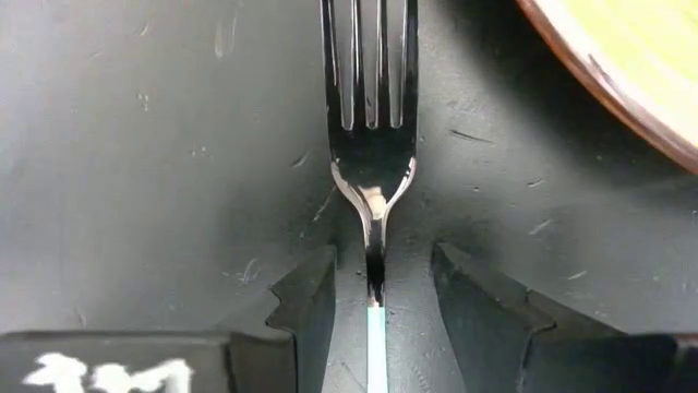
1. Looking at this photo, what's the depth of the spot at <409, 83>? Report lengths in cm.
9.8 cm, roughly.
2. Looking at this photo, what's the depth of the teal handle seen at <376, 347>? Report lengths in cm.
11.1 cm, roughly.
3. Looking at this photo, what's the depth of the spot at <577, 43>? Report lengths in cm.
7.3 cm, roughly.
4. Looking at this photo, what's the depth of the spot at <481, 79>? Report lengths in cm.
9.9 cm, roughly.
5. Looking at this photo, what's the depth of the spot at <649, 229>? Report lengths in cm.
10.1 cm, roughly.
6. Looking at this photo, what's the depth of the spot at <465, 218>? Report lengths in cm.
10.5 cm, roughly.
